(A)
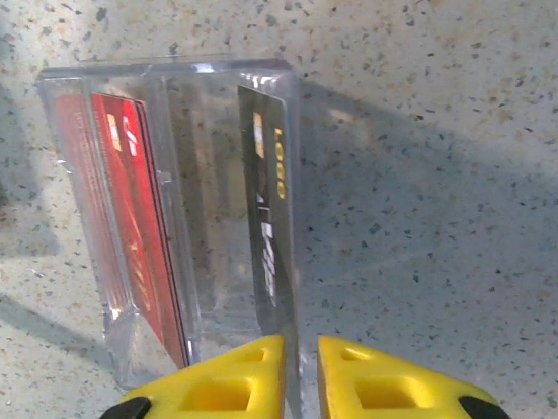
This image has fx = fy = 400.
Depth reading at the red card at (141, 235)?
Approx. 12.2 cm

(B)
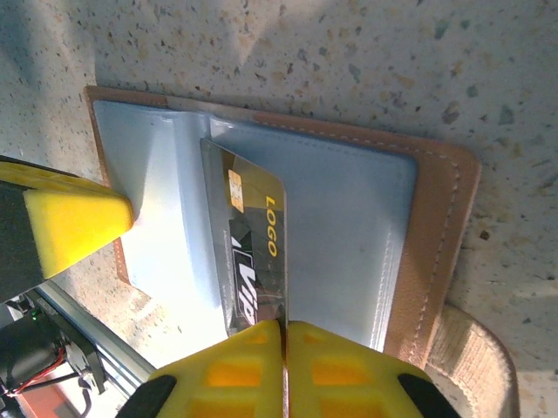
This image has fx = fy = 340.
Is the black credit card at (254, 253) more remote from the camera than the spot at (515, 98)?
Yes

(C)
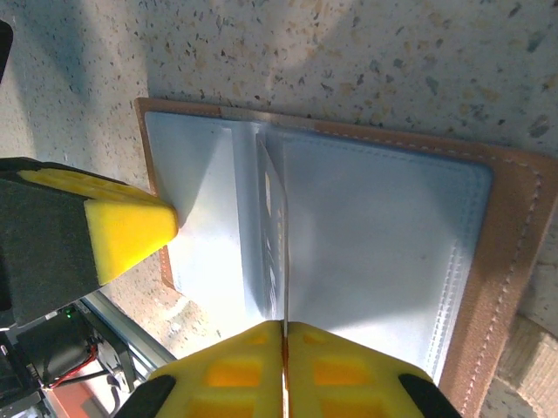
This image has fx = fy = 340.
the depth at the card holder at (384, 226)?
Approx. 8.9 cm

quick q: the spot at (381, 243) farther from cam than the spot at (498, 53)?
Yes

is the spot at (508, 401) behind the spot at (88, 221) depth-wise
No

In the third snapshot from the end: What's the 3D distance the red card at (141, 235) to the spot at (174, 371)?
Approx. 9.9 cm

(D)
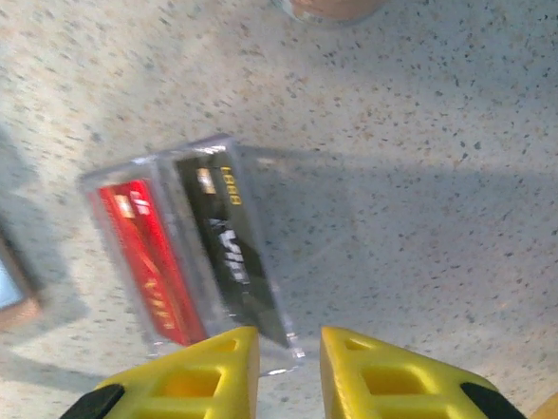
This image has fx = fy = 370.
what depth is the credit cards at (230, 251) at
Approx. 15.6 cm

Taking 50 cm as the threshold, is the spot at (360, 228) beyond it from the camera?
No

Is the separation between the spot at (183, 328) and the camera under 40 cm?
Yes

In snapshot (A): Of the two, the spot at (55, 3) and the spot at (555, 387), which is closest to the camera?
The spot at (55, 3)

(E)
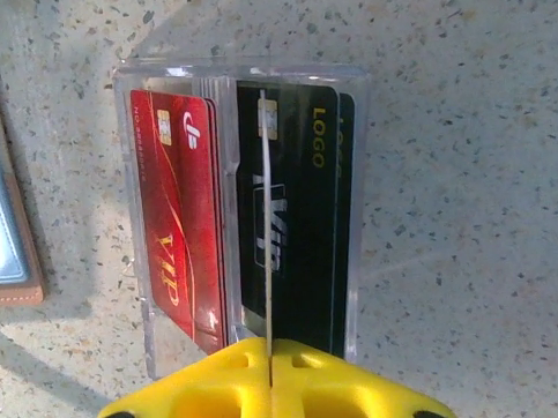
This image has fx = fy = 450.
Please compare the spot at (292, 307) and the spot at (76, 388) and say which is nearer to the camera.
The spot at (292, 307)

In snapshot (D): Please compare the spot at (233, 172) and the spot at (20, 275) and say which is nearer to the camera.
The spot at (233, 172)

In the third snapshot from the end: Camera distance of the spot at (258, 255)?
Approx. 12.9 cm

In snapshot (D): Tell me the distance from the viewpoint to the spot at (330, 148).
Approx. 20.1 cm

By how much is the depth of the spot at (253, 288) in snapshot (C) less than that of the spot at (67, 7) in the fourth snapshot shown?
4.0 cm

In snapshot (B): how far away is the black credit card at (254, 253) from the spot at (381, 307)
Approx. 4.1 cm

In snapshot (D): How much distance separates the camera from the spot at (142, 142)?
Approx. 19.2 cm

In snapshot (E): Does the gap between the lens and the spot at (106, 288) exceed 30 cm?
No

